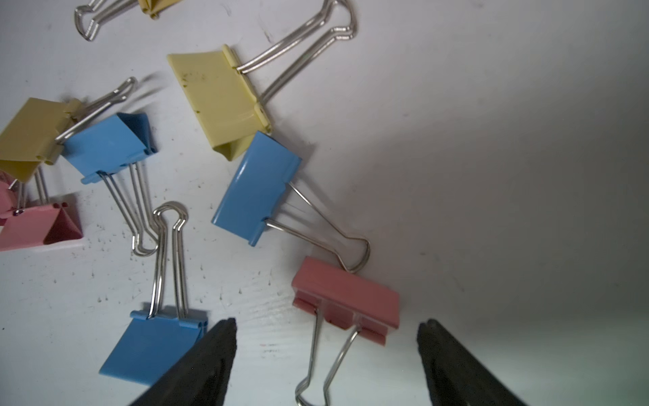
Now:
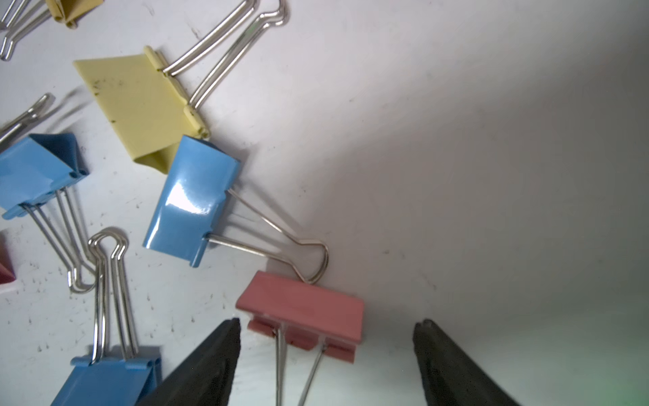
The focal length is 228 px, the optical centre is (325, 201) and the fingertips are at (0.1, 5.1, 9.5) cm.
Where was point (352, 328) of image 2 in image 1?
[387, 314]
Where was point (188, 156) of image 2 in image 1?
[258, 150]
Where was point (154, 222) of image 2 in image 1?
[222, 203]
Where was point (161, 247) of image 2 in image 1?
[225, 225]
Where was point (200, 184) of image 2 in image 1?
[265, 176]
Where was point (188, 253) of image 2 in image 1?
[247, 233]
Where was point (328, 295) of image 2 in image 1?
[366, 285]
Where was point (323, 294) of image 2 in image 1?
[363, 283]
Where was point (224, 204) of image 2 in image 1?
[283, 195]
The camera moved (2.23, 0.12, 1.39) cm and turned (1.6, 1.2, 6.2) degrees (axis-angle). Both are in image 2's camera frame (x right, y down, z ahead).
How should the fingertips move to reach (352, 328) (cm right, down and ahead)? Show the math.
Same point in image 1: (387, 314)
Lens distortion: small
Corrected for the turn = (387, 314) rotated by (-1.6, -1.2, -6.2) degrees = (395, 314)
Parallax in x = 395 - 352 = 43 px
Pixels from centre = 395 - 325 = 70 px
Depth = (focal length · move right - pixels from centre · move ahead) / parallax = (228 · 2.23 - 70 · 1.39) / 43 = (508.44 - 97.3) / 43 = 411.14 / 43 = 9.6 cm
Right of the camera ≈ 1.1 cm
Down from the camera ≈ 5.0 cm
From the fingertips = (right, down, depth) - fingertips = (1.1, 5.0, 9.6) - (0.1, 5.1, 9.5) = (1.0, -0.1, 0.1) cm
If I closed now, would that point be between the fingertips? yes
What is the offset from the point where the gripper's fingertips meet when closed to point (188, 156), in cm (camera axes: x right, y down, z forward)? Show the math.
Same point in image 1: (258, 150)
Lens distortion: small
Corrected for the turn = (258, 150) rotated by (-1.6, -1.2, -6.2) degrees = (248, 164)
Parallax in x = 248 - 188 = 60 px
Pixels from centre = 248 - 325 = -77 px
Depth = (focal length · move right - pixels from centre · move ahead) / parallax = (228 · 2.23 - (-77) · 1.39) / 60 = (508.44 - (-107.03)) / 60 = 615.47 / 60 = 10.3 cm
Right of the camera = (x - centre x) · depth / focal length = (188 - 325) · 10.3 / 228 = -6.2 cm
Down from the camera = (y - centre y) · depth / focal length = (156 - 201) · 10.3 / 228 = -2.0 cm
From the fingertips = (right, down, depth) - fingertips = (-6.2, -2.0, 10.3) - (0.1, 5.1, 9.5) = (-6.3, -7.1, 0.8) cm
If I closed now, would that point be between the fingertips? no
